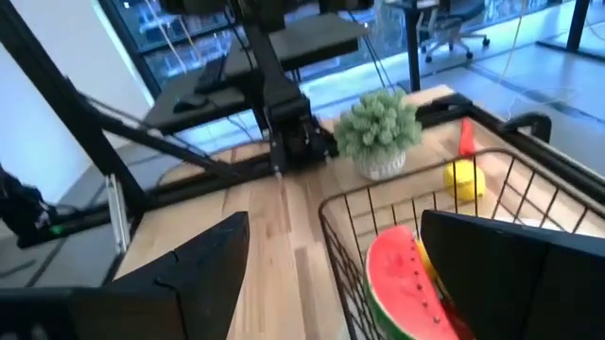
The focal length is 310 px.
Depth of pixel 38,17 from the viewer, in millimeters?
2586
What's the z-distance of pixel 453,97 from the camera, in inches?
26.5
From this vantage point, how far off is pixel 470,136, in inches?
22.1
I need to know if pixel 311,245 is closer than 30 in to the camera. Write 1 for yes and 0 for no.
1
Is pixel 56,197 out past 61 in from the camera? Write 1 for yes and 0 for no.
1
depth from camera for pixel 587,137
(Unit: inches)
70.4
